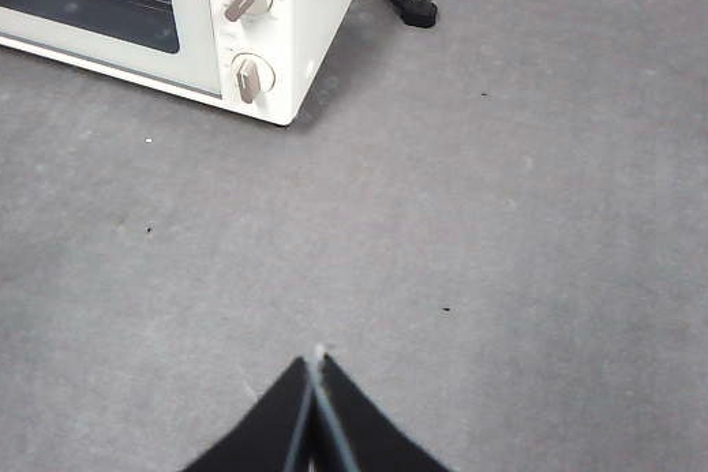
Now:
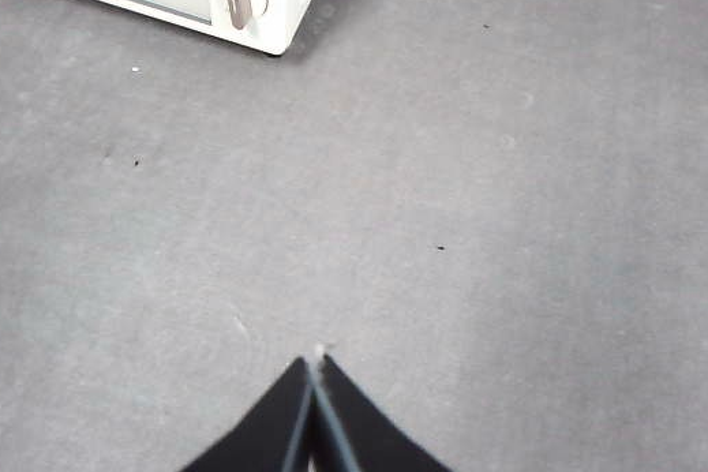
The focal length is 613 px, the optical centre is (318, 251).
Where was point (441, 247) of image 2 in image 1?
[446, 308]
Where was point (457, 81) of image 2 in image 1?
[458, 146]
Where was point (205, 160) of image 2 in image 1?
[215, 226]
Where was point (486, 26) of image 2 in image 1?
[484, 94]
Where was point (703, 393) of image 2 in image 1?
out of view
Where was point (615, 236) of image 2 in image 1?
[619, 296]
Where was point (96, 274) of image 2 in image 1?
[108, 340]
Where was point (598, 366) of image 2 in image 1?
[608, 427]
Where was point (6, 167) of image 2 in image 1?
[23, 236]
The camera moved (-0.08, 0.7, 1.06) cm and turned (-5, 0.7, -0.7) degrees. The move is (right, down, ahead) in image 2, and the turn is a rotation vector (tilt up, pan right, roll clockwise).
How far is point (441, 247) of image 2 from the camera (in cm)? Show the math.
Match in image 1: (446, 308)
Lens distortion: small
Corrected for the turn = (446, 308) rotated by (5, -0.7, 0.7) degrees = (437, 256)
Parallax in y = 256 - 247 = 9 px, too small to triangulate
Estimated depth: about 47.5 cm
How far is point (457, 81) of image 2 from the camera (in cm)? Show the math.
Match in image 1: (458, 146)
Lens distortion: small
Corrected for the turn = (458, 146) rotated by (5, -0.7, 0.7) degrees = (454, 92)
Parallax in y = 92 - 81 = 11 px
Pixels from centre = 92 - 251 = -159 px
Depth = (focal length * move down - pixels from centre * move ahead) / parallax = (613 * 0.7 - (-159) * 1.06) / 11 = (429.1 - (-168.54)) / 11 = 597.64 / 11 = 54.3 cm
